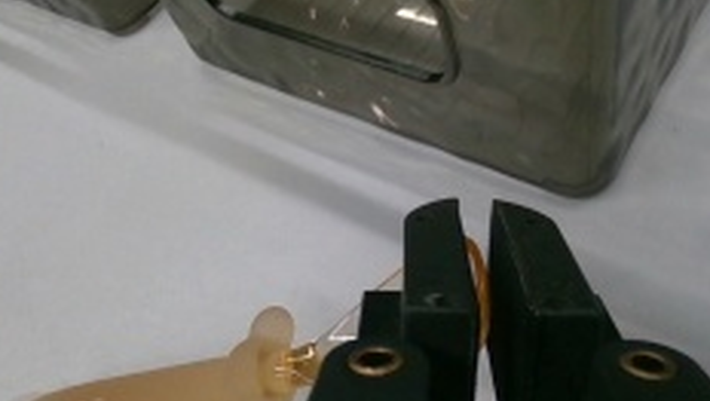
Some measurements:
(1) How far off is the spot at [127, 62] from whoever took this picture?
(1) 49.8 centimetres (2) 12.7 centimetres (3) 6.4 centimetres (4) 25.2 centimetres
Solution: (4)
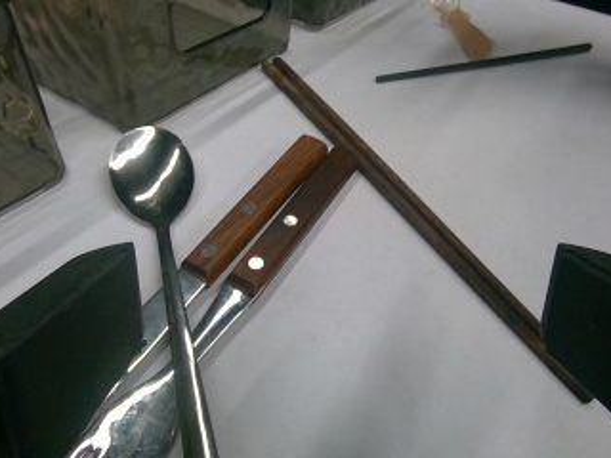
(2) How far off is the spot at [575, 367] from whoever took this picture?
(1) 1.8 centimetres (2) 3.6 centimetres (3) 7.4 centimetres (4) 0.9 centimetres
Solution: (3)
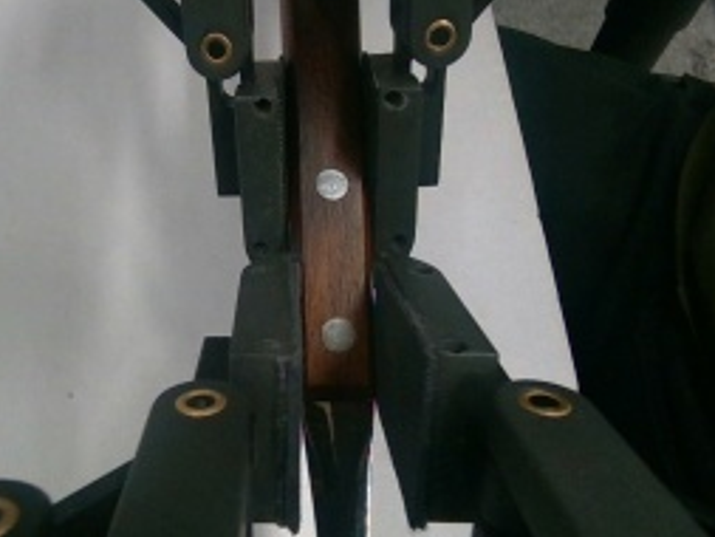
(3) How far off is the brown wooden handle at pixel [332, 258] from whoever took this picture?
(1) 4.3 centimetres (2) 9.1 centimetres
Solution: (2)
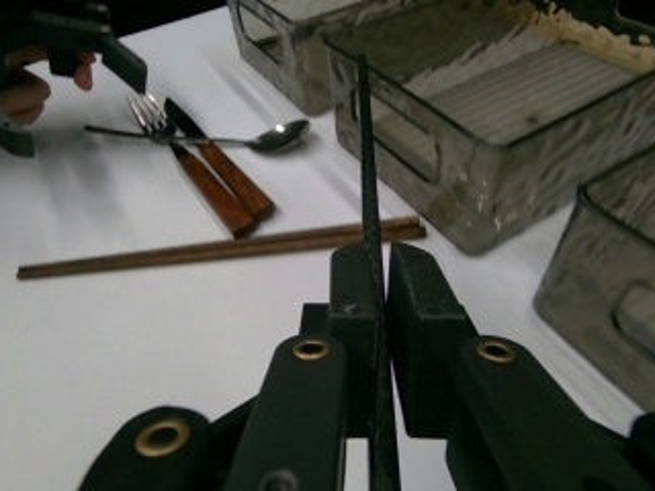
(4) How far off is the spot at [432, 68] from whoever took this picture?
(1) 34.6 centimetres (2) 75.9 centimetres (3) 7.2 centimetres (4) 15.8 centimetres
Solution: (1)
